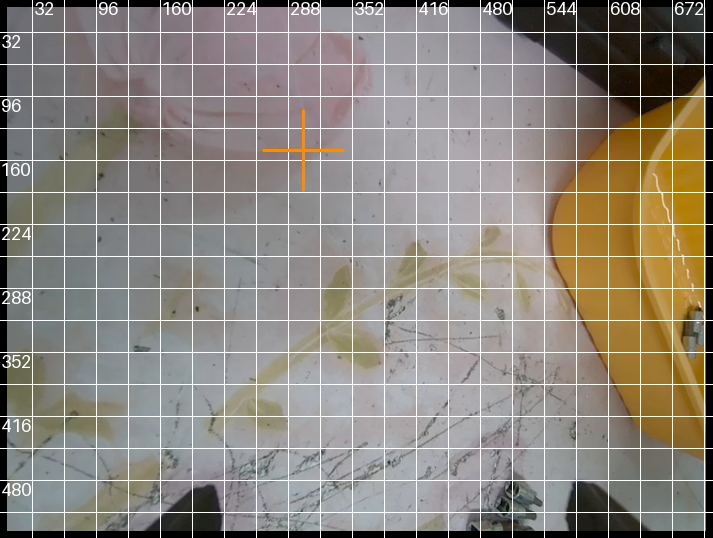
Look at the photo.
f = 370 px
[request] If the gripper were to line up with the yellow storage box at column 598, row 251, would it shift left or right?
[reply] right
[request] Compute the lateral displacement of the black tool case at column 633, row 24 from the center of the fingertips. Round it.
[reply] 0.13 m right
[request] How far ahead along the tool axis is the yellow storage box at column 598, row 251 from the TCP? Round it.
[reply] 0.14 m
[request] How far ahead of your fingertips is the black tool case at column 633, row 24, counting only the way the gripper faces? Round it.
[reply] 0.19 m
